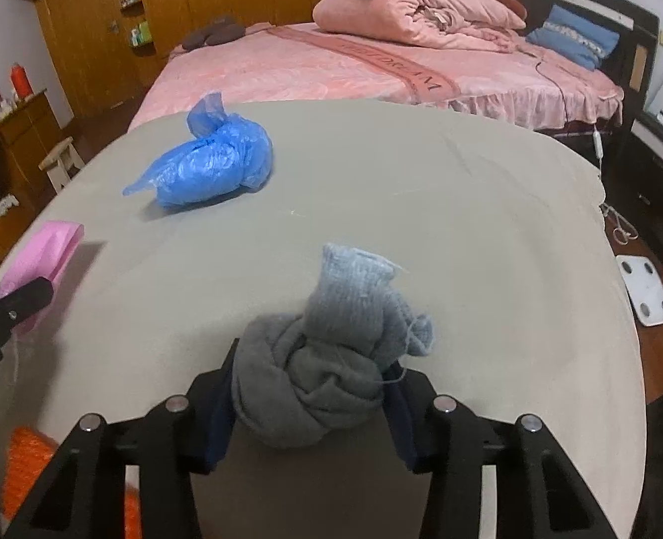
Pixel column 74, row 325 or pixel column 348, row 65: which one is farther away from the camera? Reply in plain English.
Looking at pixel column 74, row 325 and pixel column 348, row 65, the one further back is pixel column 348, row 65.
Pixel column 315, row 364 or pixel column 319, row 199: which one is farther away from the camera? Reply in plain English.
Looking at pixel column 315, row 364 and pixel column 319, row 199, the one further back is pixel column 319, row 199.
Pixel column 279, row 17 or pixel column 284, row 59: which one is farther away from the camera? Reply in plain English.
Looking at pixel column 279, row 17 and pixel column 284, row 59, the one further back is pixel column 279, row 17.
Depth to pixel column 517, row 135, please. Reply in plain English.
The range from the camera to pixel column 517, row 135 is 0.239 m.
